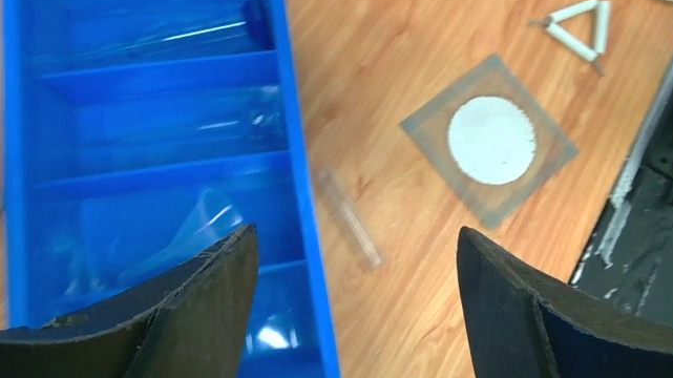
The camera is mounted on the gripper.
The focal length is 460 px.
Measured at the fingertips, my distance to the blue tray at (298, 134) is 18.1 centimeters.
Seen from the wrist camera, the white triangle is offset from the fingertips by 21.0 centimeters to the right.
Moving straight along its axis, the tool tip reaches the level of the white triangle after 33.7 centimeters.
